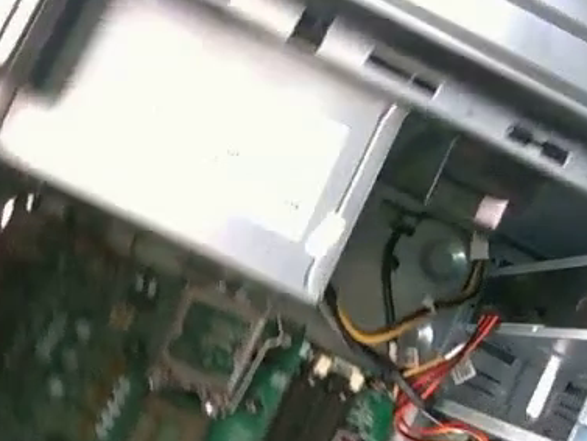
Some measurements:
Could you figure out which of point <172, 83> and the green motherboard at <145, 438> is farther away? The green motherboard at <145, 438>, by depth.
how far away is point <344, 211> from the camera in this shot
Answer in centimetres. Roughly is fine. 23 centimetres.
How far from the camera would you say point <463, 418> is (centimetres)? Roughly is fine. Estimated at 31 centimetres.
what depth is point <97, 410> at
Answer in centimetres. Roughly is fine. It's 34 centimetres away.
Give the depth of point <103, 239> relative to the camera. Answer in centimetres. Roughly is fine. About 35 centimetres from the camera.
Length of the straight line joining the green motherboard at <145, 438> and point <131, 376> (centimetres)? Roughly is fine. I'd say 4 centimetres.
